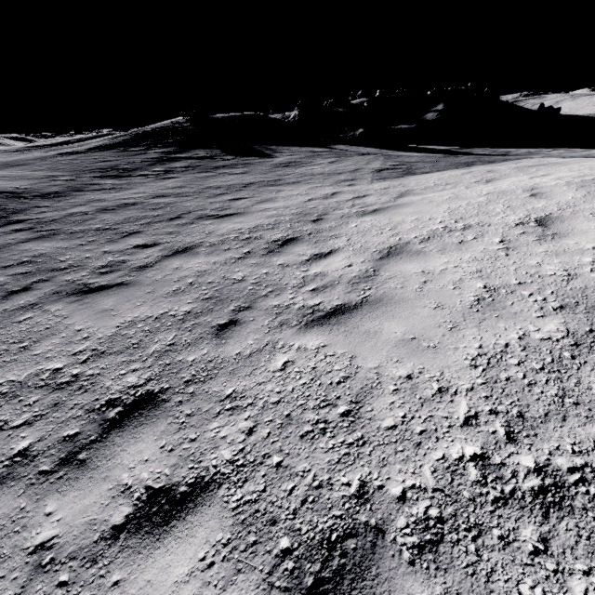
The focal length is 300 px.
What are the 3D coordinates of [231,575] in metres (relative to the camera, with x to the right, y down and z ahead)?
(-0.36, 1.53, 1.64)

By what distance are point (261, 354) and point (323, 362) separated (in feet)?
2.38

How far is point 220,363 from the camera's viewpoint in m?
3.20

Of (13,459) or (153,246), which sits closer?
(13,459)

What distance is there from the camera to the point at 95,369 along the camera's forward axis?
10.8 feet

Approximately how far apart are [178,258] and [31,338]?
2572mm

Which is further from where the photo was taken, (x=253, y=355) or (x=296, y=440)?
(x=253, y=355)

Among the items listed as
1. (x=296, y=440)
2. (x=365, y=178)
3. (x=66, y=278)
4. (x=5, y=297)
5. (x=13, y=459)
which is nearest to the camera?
(x=296, y=440)

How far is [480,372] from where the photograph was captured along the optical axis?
242cm

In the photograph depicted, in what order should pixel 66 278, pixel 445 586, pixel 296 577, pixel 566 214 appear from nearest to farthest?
pixel 445 586, pixel 296 577, pixel 566 214, pixel 66 278

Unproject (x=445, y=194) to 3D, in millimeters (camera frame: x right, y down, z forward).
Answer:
(3438, -2382, 6898)

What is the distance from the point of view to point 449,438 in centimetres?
203

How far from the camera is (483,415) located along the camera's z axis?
212 centimetres

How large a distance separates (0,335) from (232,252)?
3565 mm

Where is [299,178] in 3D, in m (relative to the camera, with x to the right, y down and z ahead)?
(0.10, -4.91, 12.22)

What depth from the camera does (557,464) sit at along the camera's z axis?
69.8 inches

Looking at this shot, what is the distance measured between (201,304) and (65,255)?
4.25 meters

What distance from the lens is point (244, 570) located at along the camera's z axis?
165cm

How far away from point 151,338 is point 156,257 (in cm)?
289

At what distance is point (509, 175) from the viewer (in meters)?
7.98

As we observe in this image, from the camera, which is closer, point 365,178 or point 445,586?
point 445,586

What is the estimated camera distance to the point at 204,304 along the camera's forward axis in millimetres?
4242

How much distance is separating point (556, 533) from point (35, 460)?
3570 millimetres
